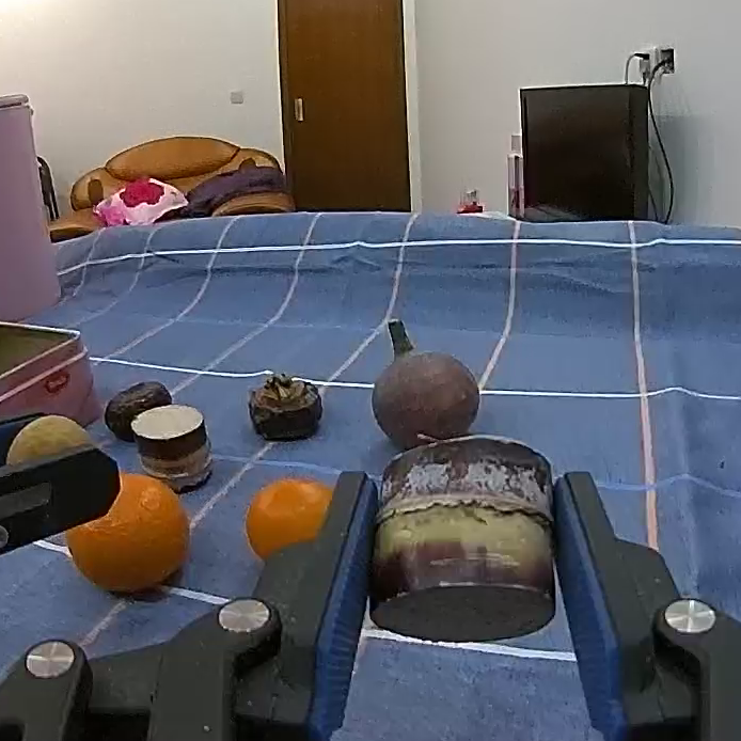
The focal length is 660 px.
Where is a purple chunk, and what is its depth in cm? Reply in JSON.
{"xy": [463, 537], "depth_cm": 10.1}
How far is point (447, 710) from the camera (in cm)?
15.7
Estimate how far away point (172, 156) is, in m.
3.77
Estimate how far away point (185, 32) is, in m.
3.89
